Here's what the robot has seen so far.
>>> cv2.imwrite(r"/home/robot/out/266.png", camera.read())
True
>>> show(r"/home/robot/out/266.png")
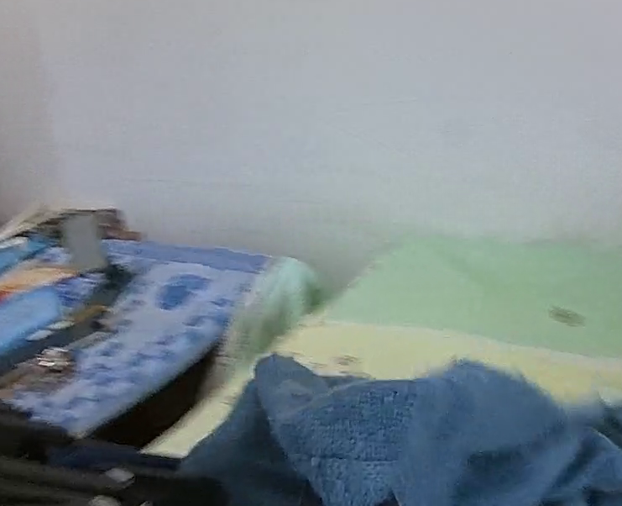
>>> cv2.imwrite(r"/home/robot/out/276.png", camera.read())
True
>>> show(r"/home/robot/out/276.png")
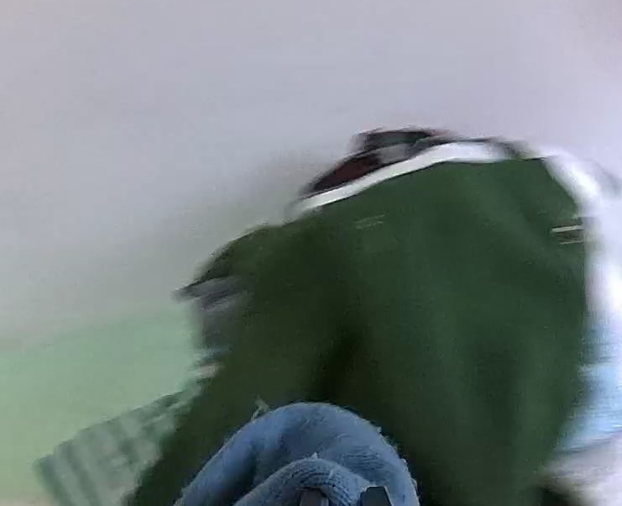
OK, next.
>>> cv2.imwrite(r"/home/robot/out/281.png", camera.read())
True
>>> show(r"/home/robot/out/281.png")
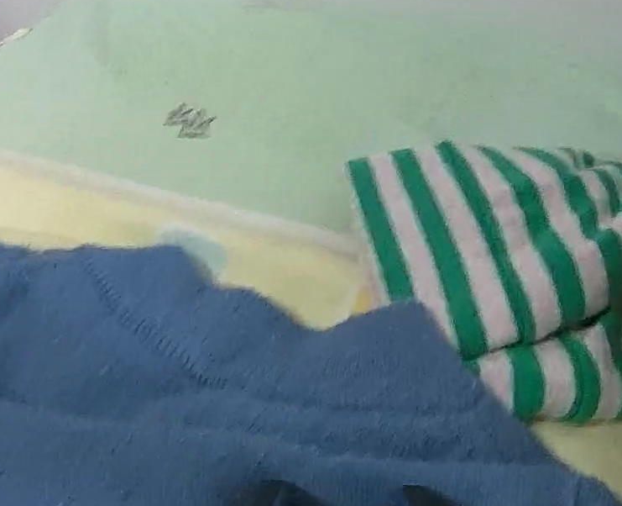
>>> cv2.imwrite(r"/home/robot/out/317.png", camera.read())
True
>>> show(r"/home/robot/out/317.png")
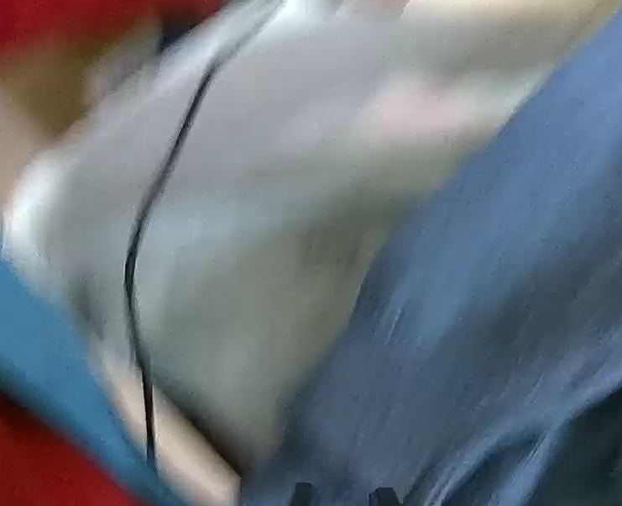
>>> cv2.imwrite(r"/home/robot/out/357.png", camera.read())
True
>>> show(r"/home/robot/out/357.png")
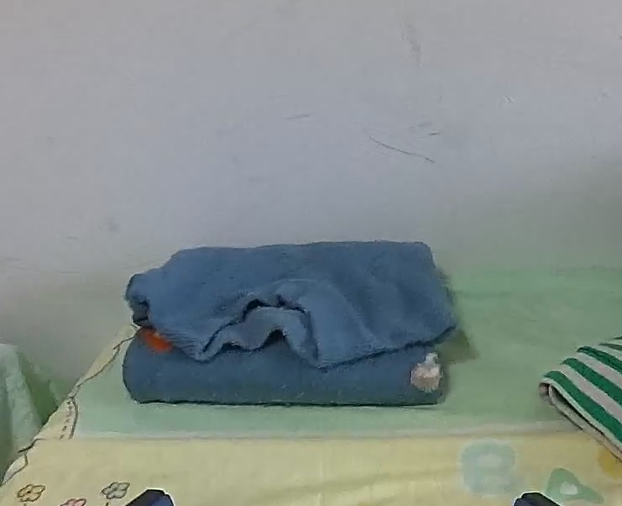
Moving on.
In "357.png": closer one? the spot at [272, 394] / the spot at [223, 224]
The spot at [272, 394]
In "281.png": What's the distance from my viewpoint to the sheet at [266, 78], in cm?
36.3 centimetres
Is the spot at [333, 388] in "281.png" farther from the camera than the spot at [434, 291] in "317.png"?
No
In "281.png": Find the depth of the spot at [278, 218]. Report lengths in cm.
26.7 centimetres
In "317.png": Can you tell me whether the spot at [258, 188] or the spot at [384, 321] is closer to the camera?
The spot at [384, 321]
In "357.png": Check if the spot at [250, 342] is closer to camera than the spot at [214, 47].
Yes
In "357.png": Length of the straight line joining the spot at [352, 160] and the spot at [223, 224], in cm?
13.0 centimetres
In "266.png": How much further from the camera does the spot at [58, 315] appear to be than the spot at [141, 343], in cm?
10.8 centimetres
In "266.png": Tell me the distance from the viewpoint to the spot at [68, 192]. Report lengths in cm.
123.1 centimetres
